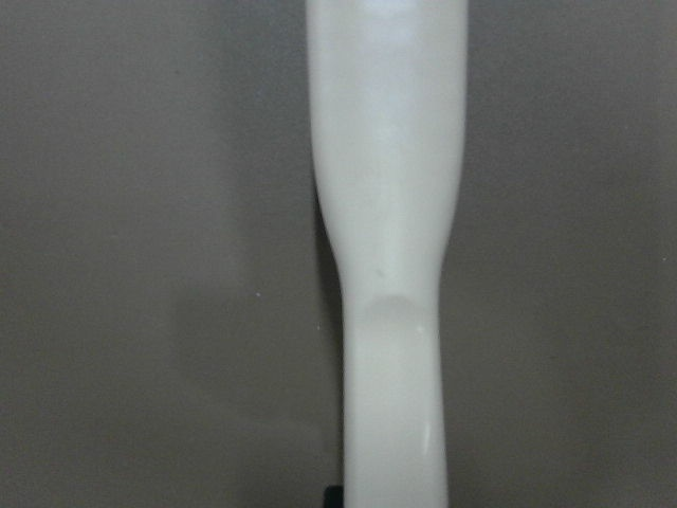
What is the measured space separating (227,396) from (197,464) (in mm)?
31

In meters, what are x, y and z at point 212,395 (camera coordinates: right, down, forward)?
(-0.049, 0.055, 0.189)

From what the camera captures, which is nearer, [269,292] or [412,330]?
[412,330]

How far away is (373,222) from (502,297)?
0.223 ft

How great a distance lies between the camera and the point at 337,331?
0.603 ft

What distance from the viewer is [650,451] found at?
18.2 centimetres

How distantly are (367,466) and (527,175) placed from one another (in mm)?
111

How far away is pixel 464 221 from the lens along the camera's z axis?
17.6cm

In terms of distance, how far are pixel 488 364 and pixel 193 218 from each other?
122mm

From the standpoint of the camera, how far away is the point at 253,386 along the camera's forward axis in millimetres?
188

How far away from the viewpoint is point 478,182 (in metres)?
0.174

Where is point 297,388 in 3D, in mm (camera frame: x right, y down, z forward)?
(-16, 52, 187)

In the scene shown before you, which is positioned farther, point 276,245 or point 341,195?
point 276,245

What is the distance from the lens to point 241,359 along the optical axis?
0.612 ft

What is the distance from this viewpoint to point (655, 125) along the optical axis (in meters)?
0.169

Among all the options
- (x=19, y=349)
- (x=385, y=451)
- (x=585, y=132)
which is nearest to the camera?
(x=385, y=451)

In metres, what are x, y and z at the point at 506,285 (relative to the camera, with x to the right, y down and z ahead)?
(0.061, 0.012, 0.178)

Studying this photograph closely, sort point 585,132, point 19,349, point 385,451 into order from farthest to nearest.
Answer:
point 19,349, point 585,132, point 385,451

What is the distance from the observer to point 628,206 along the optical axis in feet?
0.567

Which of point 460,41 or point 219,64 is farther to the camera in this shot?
point 219,64

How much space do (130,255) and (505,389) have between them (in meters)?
0.149

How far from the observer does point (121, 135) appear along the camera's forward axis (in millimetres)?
179

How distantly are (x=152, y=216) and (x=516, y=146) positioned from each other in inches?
5.29
